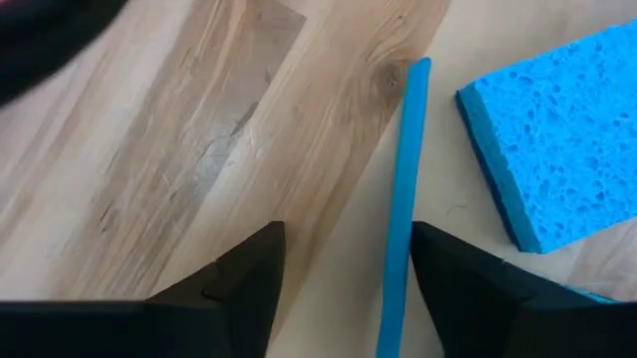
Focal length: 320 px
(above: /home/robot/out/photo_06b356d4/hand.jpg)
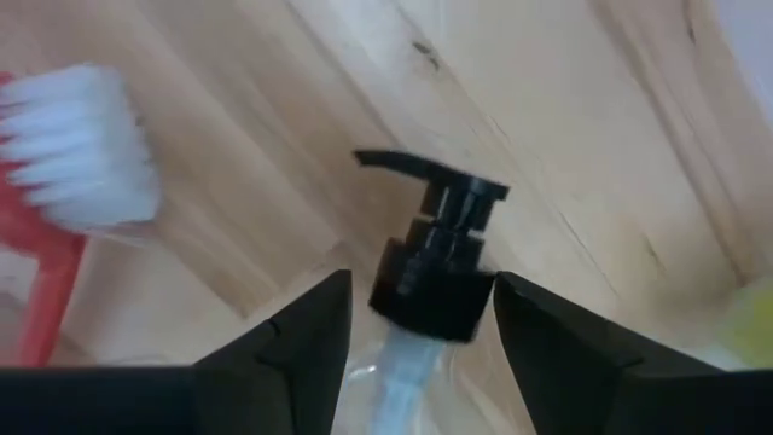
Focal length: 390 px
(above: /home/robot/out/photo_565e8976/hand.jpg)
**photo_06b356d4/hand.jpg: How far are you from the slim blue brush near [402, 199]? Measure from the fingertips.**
2.2 centimeters

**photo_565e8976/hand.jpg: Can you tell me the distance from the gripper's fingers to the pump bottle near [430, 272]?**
0.7 centimeters

